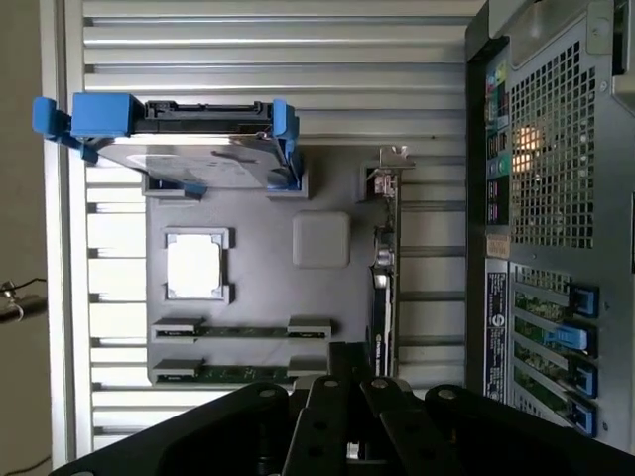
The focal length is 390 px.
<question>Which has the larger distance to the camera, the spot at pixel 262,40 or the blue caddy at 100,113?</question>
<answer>spot at pixel 262,40</answer>
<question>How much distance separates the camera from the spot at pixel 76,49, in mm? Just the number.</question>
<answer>334</answer>
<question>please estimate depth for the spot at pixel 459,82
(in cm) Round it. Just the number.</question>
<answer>33</answer>
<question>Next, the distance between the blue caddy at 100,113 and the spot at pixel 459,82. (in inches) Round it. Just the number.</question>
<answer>11</answer>
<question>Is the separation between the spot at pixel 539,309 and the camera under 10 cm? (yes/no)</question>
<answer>No</answer>
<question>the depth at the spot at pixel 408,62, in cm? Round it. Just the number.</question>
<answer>33</answer>
